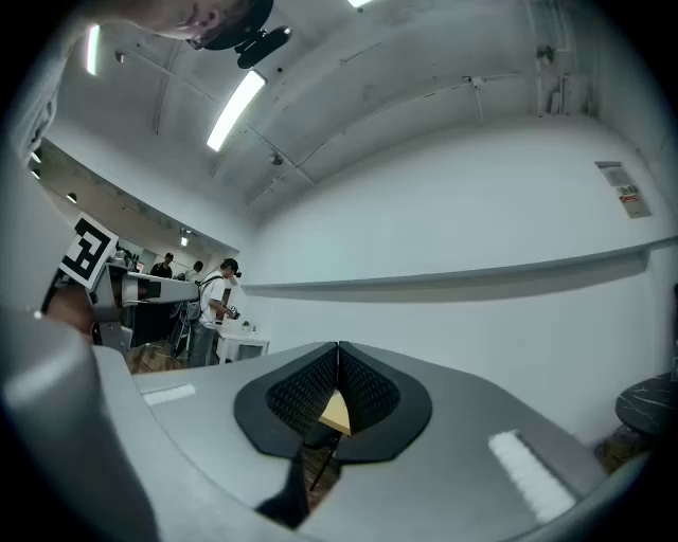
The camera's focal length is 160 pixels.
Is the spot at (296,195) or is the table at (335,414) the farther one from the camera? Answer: the spot at (296,195)
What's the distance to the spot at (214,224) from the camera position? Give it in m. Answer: 2.38 m
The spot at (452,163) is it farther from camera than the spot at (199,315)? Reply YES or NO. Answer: NO
